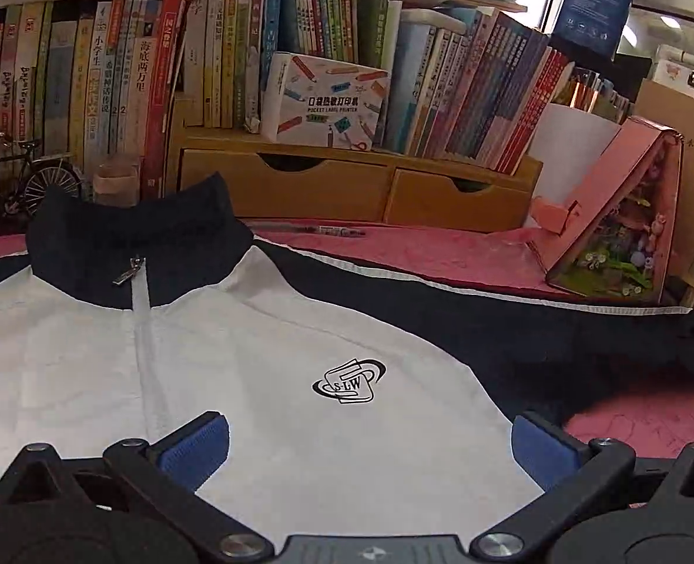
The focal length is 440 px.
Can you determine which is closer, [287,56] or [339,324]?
[339,324]

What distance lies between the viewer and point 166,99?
1.202 ft

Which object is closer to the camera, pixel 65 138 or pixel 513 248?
pixel 65 138

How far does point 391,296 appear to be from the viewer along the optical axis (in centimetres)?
33.8

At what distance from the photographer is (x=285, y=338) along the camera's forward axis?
10.56 inches

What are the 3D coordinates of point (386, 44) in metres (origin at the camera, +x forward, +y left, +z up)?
(0.481, -0.044, 0.292)

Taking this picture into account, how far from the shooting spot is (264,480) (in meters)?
0.173

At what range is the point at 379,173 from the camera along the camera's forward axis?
49.6 cm

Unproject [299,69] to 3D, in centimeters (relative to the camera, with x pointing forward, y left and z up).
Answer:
(39.9, 4.9, 21.2)

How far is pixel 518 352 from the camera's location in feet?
0.985

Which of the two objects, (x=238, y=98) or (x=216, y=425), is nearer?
(x=216, y=425)

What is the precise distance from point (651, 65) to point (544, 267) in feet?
1.504

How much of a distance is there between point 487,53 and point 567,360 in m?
0.424

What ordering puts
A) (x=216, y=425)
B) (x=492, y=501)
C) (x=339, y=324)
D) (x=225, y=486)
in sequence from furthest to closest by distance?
(x=339, y=324) → (x=492, y=501) → (x=225, y=486) → (x=216, y=425)

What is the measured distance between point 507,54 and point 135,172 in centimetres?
49.3

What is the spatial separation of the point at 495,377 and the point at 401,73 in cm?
39.0

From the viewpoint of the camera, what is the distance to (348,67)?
419 millimetres

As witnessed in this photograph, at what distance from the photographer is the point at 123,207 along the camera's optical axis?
0.389 m

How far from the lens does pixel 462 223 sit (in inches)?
22.64

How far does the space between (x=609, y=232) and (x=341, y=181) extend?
330 millimetres

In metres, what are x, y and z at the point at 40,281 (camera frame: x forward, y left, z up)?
(0.258, 0.220, 0.004)

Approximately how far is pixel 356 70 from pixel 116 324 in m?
0.339

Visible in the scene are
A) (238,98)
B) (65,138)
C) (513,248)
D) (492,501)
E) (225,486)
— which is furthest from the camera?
(513,248)
